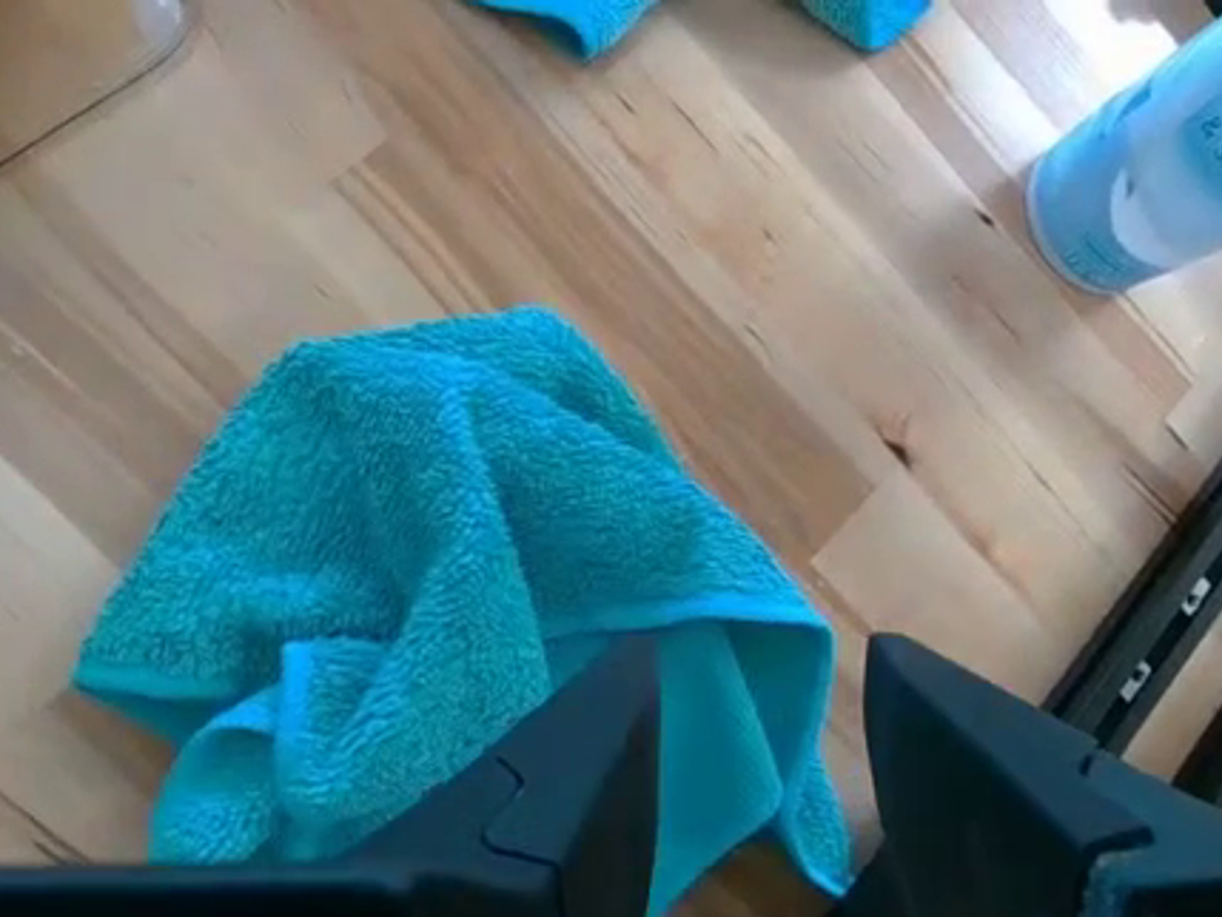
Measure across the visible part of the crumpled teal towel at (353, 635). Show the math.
Physical span ≈ 17.2 cm
Edges: (79, 659), (808, 597)
Span in the image = √((808 − 79)² + (659 − 597)²) = 732 px
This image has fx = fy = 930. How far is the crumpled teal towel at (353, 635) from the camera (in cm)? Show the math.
Depth = focal length × physical span ÷ span in the image = 930 × 17.2 ÷ 732 = 21.9 cm
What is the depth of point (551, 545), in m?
0.220
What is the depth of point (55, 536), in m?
0.221
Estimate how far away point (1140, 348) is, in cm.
32.6
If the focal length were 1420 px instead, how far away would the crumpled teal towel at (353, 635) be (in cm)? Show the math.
Depth = focal length × physical span ÷ span in the image = 1420 × 17.2 ÷ 732 = 33.4 cm
